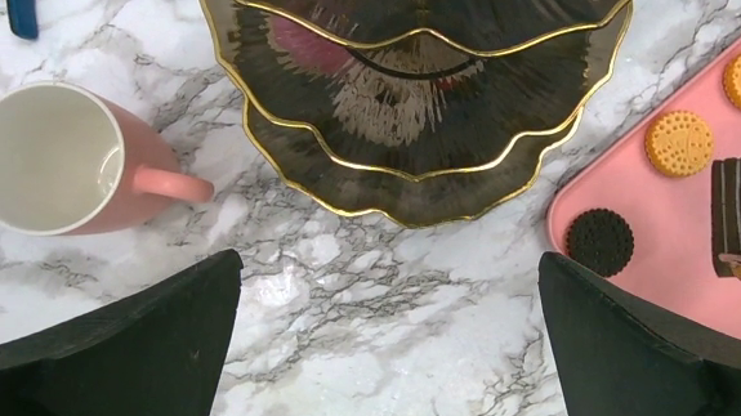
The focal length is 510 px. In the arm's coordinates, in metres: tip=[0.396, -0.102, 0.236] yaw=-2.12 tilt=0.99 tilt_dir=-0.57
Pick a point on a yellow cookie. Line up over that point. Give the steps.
Yellow cookie: at (678, 138)
Going straight down, the gripper lands at: (392, 260)
Gap right in the picture ≈ 0.207 m
Gap up in the picture ≈ 0.088 m
Picture right, in the arm's axes = (cos(yaw), sin(yaw)) = (cos(-2.12), sin(-2.12)) = (-0.522, -0.853)
Picture up, in the arm's axes = (-sin(yaw), cos(yaw)) = (0.853, -0.522)
Move = gap right × picture right + gap up × picture up = 0.207 × (-0.522, -0.853) + 0.088 × (0.853, -0.522) = (-0.033, -0.223) m
Goal = tip + move = (0.396, -0.102) + (-0.033, -0.223) = (0.363, -0.325) m
Distance to move = √((-0.033)² + (-0.223)²) = 0.225 m
Already lined up (within 0.02 m)? 0.225 ≥ 0.02, so no
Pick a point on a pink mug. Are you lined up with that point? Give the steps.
Pink mug: at (81, 166)
Going straight down, the gripper lands at: (392, 260)
Gap right in the picture ≈ -0.210 m
Gap up in the picture ≈ 0.063 m
Picture right, in the arm's axes = (cos(yaw), sin(yaw)) = (cos(-2.12), sin(-2.12)) = (-0.522, -0.853)
Picture up, in the arm's axes = (-sin(yaw), cos(yaw)) = (0.853, -0.522)
Move = gap right × picture right + gap up × picture up = -0.210 × (-0.522, -0.853) + 0.063 × (0.853, -0.522) = (0.163, 0.146) m
Goal = tip + move = (0.396, -0.102) + (0.163, 0.146) = (0.559, 0.044) m
Distance to move = √(0.163² + 0.146²) = 0.219 m
Lined up (within 0.02 m)? 0.219 ≥ 0.02, so no
